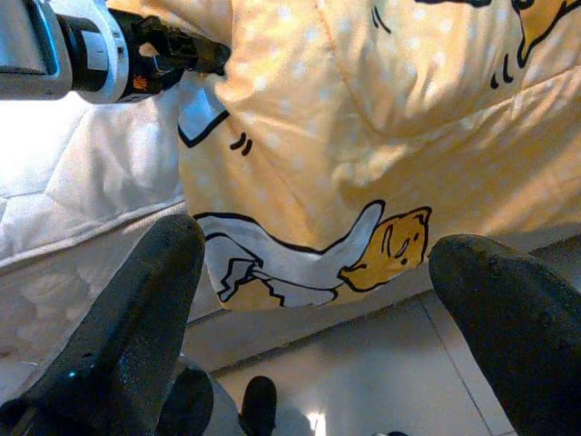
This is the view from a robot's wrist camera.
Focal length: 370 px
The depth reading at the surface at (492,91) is 322 millimetres.
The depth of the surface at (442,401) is 656 millimetres.
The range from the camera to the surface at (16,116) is 374 millimetres.
